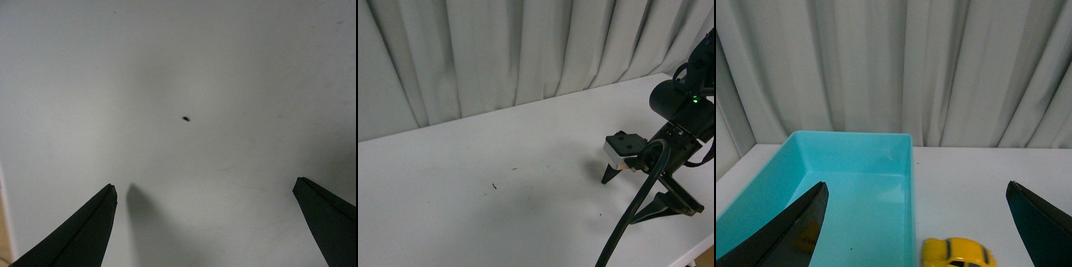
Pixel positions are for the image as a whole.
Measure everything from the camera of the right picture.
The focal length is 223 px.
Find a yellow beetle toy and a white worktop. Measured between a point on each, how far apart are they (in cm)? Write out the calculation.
Yellow beetle toy: at (956, 253), depth ≈ 29.7 cm
White worktop: at (977, 183), depth ≈ 48.1 cm
Offset across the image ≈ 11.1 cm
Depth offset = 48.1 - 29.7 = 18.4 cm
Distance = sqrt(offset across the image^2 + depth offset^2) = sqrt(11.1^2 + 18.4^2) = 21.5 cm
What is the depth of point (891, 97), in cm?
51.0
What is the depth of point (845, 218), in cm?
39.2
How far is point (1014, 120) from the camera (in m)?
0.543
